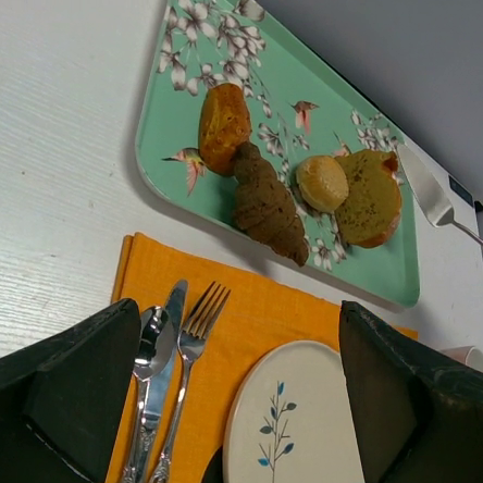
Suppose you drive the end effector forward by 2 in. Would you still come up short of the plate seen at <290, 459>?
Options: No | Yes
No
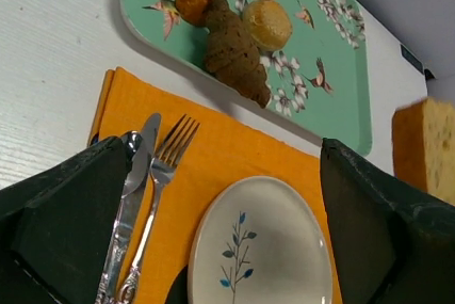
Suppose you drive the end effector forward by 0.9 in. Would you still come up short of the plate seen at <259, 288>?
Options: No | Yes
Yes
